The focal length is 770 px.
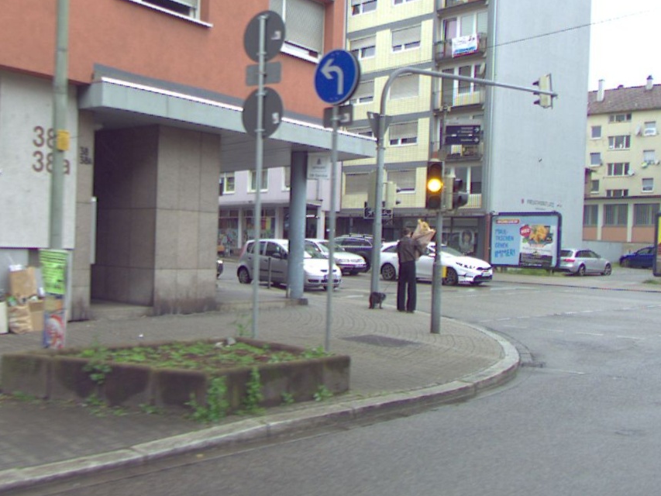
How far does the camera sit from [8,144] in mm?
10256

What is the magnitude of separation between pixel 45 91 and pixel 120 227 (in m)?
3.23

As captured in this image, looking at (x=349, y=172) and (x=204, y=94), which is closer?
(x=204, y=94)

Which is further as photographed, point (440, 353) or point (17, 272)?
point (440, 353)

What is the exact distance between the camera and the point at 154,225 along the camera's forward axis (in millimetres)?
12901

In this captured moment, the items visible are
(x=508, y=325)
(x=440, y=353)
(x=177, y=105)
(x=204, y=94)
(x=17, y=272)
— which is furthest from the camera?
(x=508, y=325)

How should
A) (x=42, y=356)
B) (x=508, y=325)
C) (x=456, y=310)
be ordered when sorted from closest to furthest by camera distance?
(x=42, y=356), (x=508, y=325), (x=456, y=310)

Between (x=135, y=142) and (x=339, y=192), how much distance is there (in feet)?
124

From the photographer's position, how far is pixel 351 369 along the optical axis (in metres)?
9.14

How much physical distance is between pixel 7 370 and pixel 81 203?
5278 mm

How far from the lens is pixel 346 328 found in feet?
42.0

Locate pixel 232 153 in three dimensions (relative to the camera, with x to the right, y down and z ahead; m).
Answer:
(-2.25, -2.09, 17.75)

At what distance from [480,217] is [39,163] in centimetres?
3654

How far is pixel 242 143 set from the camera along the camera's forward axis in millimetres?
15863

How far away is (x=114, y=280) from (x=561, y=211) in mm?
32372

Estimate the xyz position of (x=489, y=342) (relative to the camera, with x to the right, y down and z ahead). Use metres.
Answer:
(2.45, 1.47, 13.18)

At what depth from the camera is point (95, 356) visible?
21.4ft

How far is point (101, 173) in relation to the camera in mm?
13651

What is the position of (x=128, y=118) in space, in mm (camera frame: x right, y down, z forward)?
(-3409, -2130, 12705)

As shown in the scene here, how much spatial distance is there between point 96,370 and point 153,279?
21.2 feet

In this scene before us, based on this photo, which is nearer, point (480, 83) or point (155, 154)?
point (155, 154)

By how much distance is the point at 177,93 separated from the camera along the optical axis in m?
12.3

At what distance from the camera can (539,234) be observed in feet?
140
